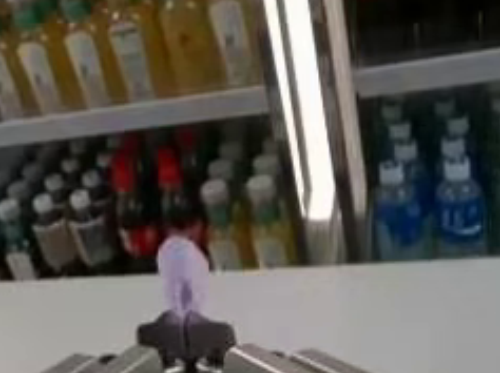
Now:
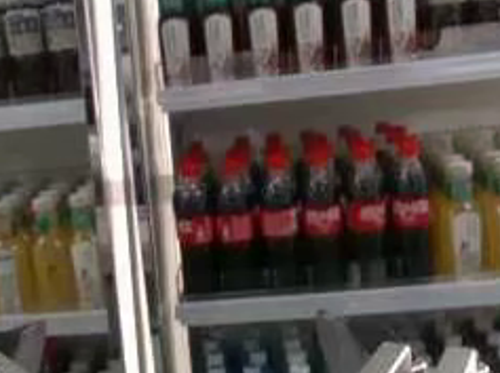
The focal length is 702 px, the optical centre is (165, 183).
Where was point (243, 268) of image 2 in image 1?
[448, 12]
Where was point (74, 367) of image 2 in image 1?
[225, 152]
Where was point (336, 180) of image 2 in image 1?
out of view
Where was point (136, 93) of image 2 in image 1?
out of view
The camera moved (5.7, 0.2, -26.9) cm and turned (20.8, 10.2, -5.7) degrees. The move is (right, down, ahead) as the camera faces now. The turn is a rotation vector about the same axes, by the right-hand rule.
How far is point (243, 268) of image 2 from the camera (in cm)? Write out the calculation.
In image 1: (448, 12)
Lens distortion: small
With the camera's turn undone = (448, 12) rotated by (-20.8, -10.2, 5.7) degrees = (309, 294)
Parallax in x = 309 − 243 = 66 px
Pixels from centre = 309 − 165 = 144 px
Depth = (focal length × move right − pixels from centre × move ahead) / parallax = (702 × 5.7 − 144 × (-26.9)) / 66 = (4001.4 − (-3873.6)) / 66 = 7875 / 66 = 119.3 cm
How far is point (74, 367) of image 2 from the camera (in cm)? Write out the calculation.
In image 1: (225, 152)
Lens distortion: small
With the camera's turn undone = (225, 152) rotated by (-20.8, -10.2, 5.7) degrees = (88, 415)
Parallax in y = 415 − 367 = 48 px
Pixels from centre = 415 − 183 = 232 px
Depth = (focal length × move down − pixels from centre × move ahead) / parallax = (702 × 0.2 − 232 × (-26.9)) / 48 = (140.4 − (-6240.8)) / 48 = 6381.2 / 48 = 132.9 cm
